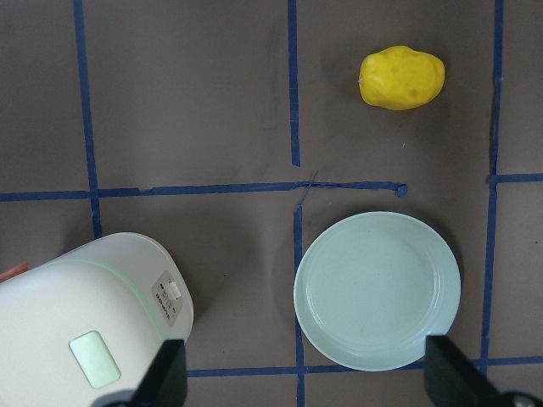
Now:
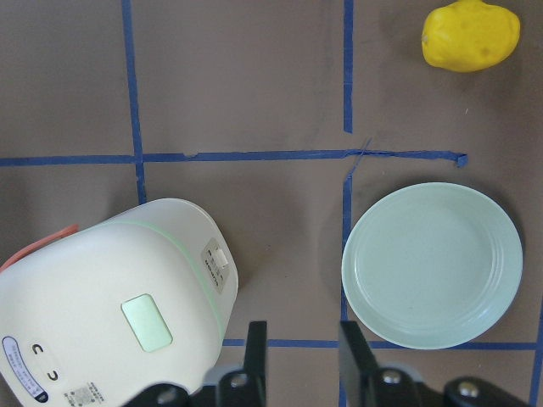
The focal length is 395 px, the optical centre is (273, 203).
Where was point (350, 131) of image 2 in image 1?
[298, 165]
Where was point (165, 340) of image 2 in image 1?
[114, 376]
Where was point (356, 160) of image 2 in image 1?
[305, 192]
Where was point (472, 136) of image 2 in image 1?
[409, 167]
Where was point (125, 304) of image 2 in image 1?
[72, 342]
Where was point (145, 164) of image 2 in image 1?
[100, 199]
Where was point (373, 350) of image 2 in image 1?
[329, 374]
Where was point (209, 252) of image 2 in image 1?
[162, 285]
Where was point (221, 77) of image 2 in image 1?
[174, 115]
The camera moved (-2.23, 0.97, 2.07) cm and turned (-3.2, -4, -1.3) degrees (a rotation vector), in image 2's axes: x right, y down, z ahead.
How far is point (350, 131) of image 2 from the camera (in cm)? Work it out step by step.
Match in image 1: (298, 165)
Lens distortion: small
Corrected for the turn = (298, 165) rotated by (3.2, 4, 1.3) degrees = (327, 143)
Disparity in x = 327 - 350 = -23 px
Pixels from centre = 327 - 273 = 54 px
Depth = (focal length * move right - pixels from centre * move ahead) / disparity = (395 * (-2.23) - 54 * 2.07) / (-23) = (-880.85 - 111.78) / (-23) = -992.63 / (-23) = 43.2 cm
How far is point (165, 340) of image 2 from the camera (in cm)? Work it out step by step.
Match in image 1: (114, 376)
Lens distortion: small
Corrected for the turn = (114, 376) rotated by (3.2, 4, 1.3) degrees = (145, 343)
Disparity in x = 145 - 165 = -20 px
Pixels from centre = 145 - 273 = -128 px
Depth = (focal length * move right - pixels from centre * move ahead) / disparity = (395 * (-2.23) - (-128) * 2.07) / (-20) = (-880.85 - (-264.96)) / (-20) = -615.89 / (-20) = 30.8 cm
